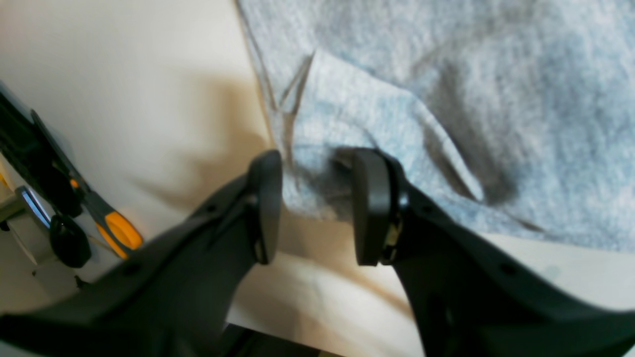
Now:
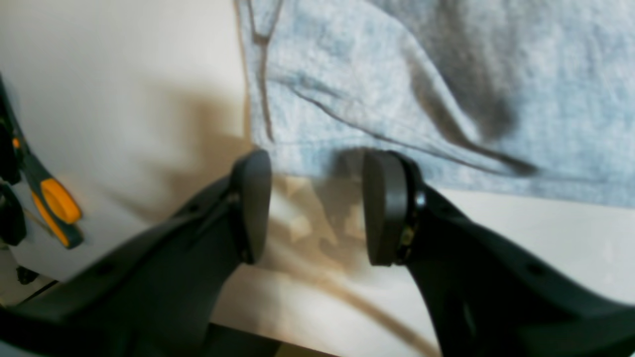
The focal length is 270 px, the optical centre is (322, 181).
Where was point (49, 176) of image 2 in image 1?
[112, 210]
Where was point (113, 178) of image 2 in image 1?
[165, 211]
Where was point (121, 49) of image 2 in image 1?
[163, 109]
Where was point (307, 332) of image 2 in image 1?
[348, 345]
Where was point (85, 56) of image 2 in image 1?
[132, 113]
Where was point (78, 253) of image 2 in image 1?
hidden
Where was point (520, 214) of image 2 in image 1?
[542, 256]
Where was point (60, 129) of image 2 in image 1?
[116, 171]
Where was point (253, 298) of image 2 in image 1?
[296, 314]
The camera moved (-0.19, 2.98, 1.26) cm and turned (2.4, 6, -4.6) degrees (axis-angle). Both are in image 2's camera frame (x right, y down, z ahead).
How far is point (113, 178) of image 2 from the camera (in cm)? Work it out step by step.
Same point in image 1: (165, 211)
Lens distortion: small
Without the rotation = (165, 211) rotated by (-2.4, -6, 4.6) degrees = (121, 210)
Parallax in y = 210 - 178 = 32 px
Pixels from centre = 210 - 181 = 29 px
Depth = (focal length * move down - pixels from centre * move ahead) / parallax = (270 * 2.98 - 29 * 1.26) / 32 = (804.6 - 36.54) / 32 = 768.06 / 32 = 24.0 cm
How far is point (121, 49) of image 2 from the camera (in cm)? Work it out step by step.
Same point in image 1: (163, 109)
Lens distortion: small
Without the rotation = (163, 109) rotated by (-2.4, -6, 4.6) degrees = (131, 102)
Parallax in y = 102 - 49 = 53 px
Pixels from centre = 102 - 181 = -79 px
Depth = (focal length * move down - pixels from centre * move ahead) / parallax = (270 * 2.98 - (-79) * 1.26) / 53 = (804.6 - (-99.54)) / 53 = 904.14 / 53 = 17.1 cm
